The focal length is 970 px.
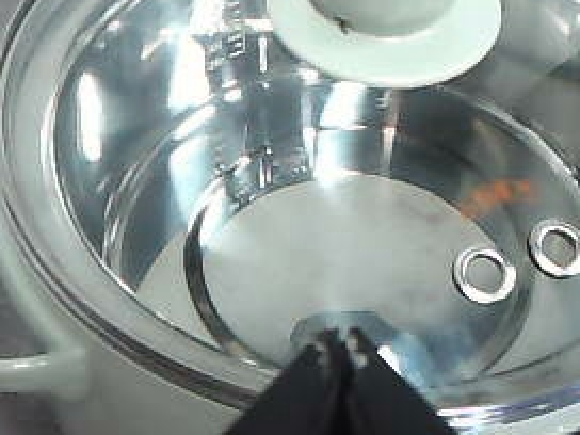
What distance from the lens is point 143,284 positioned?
1.174 feet

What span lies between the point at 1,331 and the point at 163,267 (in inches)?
3.38

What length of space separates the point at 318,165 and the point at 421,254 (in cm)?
6.1

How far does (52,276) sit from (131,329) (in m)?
0.029

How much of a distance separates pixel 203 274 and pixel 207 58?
0.283 ft

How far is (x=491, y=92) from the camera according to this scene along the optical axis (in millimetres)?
375

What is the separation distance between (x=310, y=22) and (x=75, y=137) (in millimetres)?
95

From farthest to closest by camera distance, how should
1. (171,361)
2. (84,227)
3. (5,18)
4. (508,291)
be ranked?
(5,18)
(508,291)
(84,227)
(171,361)

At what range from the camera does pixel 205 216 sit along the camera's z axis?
39.6cm

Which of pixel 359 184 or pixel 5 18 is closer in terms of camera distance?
pixel 359 184

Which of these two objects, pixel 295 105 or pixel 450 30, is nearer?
pixel 450 30

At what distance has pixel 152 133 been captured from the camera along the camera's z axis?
1.222 feet

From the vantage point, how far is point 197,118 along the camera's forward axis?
1.280 ft

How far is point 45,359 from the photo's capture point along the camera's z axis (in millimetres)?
265

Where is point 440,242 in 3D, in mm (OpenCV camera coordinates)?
(61, 10, 389)

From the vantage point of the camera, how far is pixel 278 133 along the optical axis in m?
0.407

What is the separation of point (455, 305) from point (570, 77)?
0.097 m

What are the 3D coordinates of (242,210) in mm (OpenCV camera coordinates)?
(-20, -3, 404)

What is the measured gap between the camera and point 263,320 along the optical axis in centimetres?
37.6

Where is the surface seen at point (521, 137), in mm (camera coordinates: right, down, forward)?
(91, -31, 375)

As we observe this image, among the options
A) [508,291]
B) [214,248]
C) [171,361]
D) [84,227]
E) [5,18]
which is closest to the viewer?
[171,361]

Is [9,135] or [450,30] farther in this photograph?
[9,135]

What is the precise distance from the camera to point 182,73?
38.1 cm
